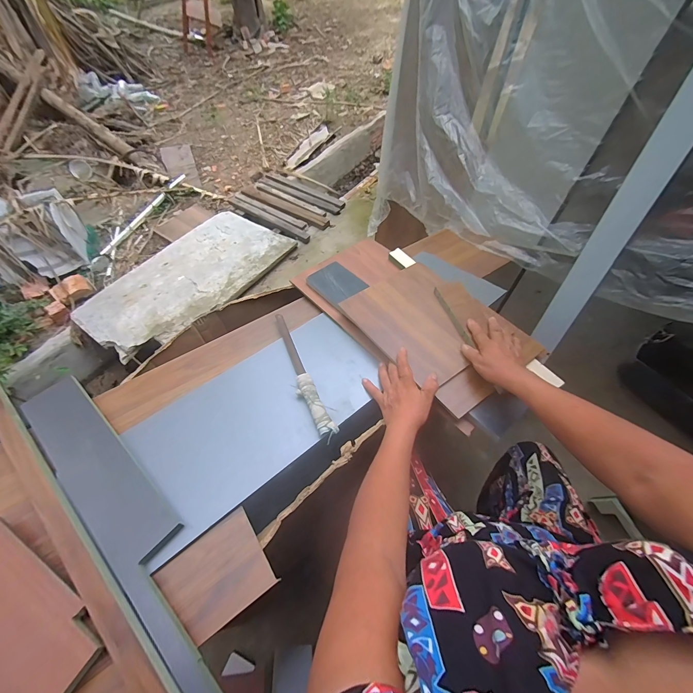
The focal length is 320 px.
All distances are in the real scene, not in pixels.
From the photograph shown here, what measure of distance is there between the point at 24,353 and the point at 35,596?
58.43 inches

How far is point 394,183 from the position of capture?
1.20 meters

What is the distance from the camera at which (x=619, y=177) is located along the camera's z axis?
0.68 meters

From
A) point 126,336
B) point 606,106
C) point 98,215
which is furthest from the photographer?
point 98,215

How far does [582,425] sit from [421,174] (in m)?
0.92

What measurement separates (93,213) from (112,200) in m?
0.14

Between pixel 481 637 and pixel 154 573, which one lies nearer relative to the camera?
pixel 481 637

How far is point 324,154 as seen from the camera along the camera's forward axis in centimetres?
248.1

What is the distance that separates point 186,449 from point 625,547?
593 mm

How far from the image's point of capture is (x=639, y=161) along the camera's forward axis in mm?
652

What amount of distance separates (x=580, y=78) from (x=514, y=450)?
79.2cm

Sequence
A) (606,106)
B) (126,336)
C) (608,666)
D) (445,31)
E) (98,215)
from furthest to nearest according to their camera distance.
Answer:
(98,215) > (126,336) > (445,31) > (606,106) > (608,666)

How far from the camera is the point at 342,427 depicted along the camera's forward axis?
94.2cm

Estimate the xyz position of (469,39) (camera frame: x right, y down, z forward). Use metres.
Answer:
(0.315, -0.782, 0.815)

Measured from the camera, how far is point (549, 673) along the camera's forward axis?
0.585 ft

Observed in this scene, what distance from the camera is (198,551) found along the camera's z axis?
450mm

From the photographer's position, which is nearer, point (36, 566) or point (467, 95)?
point (36, 566)

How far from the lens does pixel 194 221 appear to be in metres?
2.03

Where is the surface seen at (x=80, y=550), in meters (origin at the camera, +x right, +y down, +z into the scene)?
(-0.366, 0.281, 0.440)

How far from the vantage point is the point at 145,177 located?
2.24 meters

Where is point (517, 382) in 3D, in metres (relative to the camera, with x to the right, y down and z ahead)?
(0.258, 0.055, 0.482)

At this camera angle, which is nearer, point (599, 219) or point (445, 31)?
point (599, 219)

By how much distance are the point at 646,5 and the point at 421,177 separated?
554 mm
